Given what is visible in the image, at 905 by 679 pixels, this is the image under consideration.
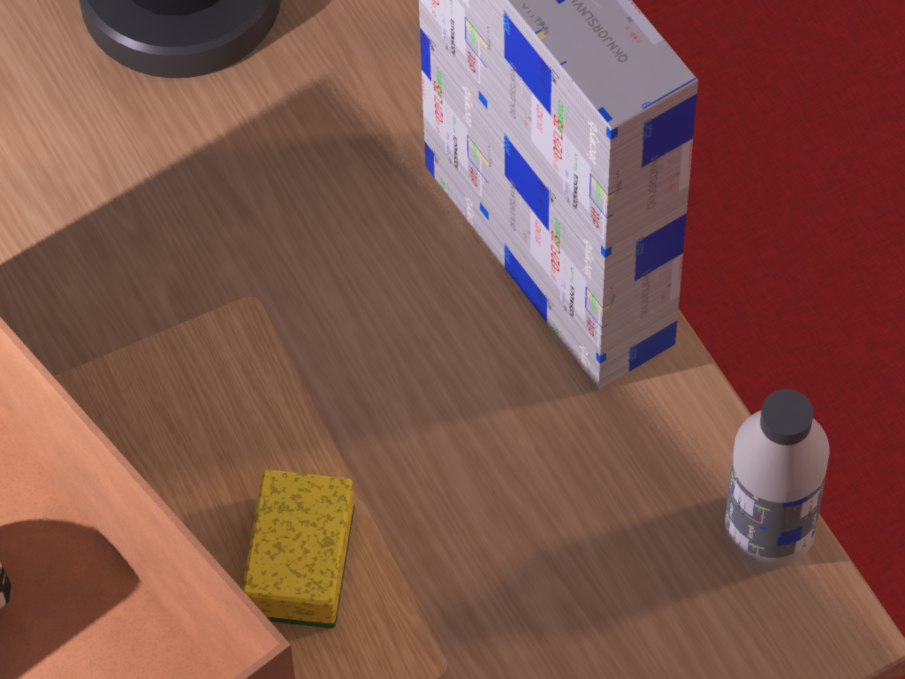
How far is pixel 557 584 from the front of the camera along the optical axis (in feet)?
6.988

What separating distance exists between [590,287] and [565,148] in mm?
122

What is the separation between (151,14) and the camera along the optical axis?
2.295 m

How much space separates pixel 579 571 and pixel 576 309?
16.1 cm

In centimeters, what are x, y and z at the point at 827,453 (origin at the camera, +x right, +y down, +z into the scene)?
(22.0, 6.7, 205.0)

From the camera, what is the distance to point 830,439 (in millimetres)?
2999

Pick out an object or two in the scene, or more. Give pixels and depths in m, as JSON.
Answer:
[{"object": "box", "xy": [567, 161], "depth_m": 2.018}]

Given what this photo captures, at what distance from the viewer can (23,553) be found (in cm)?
214.2

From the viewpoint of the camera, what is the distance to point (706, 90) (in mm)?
3173

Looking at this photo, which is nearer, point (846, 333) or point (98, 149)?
point (98, 149)

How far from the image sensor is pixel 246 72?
91.09 inches

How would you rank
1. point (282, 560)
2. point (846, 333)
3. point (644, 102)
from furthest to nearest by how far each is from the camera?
point (846, 333)
point (282, 560)
point (644, 102)

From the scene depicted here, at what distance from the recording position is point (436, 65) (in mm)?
2145

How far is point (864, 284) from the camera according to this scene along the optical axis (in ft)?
10.082

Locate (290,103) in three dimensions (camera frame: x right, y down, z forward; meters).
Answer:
(-0.107, -0.155, 2.301)

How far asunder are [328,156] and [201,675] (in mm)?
375

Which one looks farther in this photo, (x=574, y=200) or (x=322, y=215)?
(x=322, y=215)

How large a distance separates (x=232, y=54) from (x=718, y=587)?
1.609 ft
